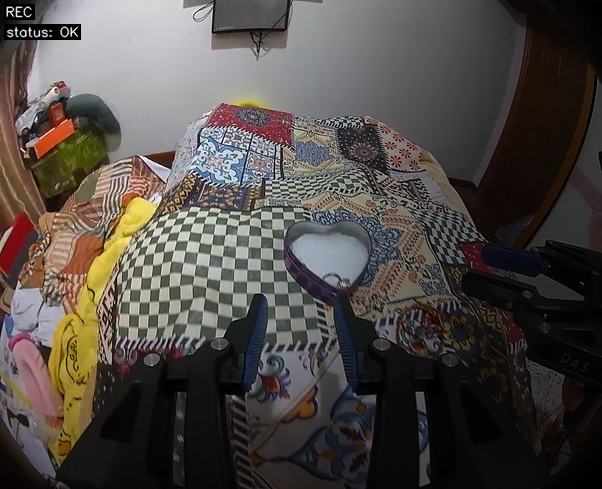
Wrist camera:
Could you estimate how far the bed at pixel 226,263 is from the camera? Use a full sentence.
The camera is separated from the bed at pixel 226,263 by 25.5 centimeters.
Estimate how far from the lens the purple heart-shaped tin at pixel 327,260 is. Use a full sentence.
From the viewpoint of this photo, the purple heart-shaped tin at pixel 327,260 is 25.5 centimeters away.
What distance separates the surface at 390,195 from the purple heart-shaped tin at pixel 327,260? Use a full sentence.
The distance separating the surface at 390,195 and the purple heart-shaped tin at pixel 327,260 is roughly 26.7 centimeters.
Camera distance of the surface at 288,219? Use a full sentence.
Measured from the camera, the surface at 288,219 is 30.6 centimeters away.
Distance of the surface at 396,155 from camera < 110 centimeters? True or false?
true
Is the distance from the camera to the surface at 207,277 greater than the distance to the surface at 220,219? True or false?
false
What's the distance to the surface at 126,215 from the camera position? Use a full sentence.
From where the picture was taken, the surface at 126,215 is about 41.1 centimeters away.
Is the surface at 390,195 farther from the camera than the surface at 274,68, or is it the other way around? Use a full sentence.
Checking the surface at 390,195 against the surface at 274,68, the farther from the camera turns out to be the surface at 274,68.
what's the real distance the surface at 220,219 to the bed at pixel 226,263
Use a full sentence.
The straight-line distance between the surface at 220,219 and the bed at pixel 226,263 is 6.5 centimeters.
